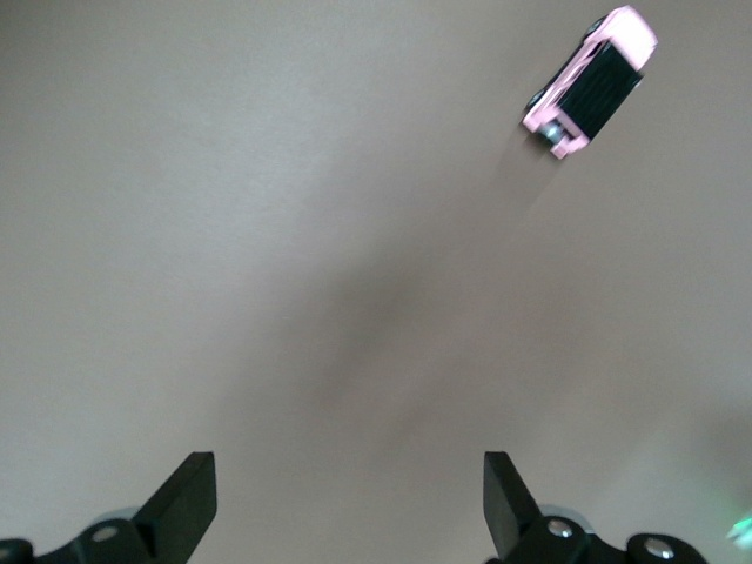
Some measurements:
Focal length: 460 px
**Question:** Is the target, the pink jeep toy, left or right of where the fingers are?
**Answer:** Right

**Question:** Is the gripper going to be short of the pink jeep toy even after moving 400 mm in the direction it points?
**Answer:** No

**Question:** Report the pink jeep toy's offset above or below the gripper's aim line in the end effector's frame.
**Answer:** Up: 190 mm

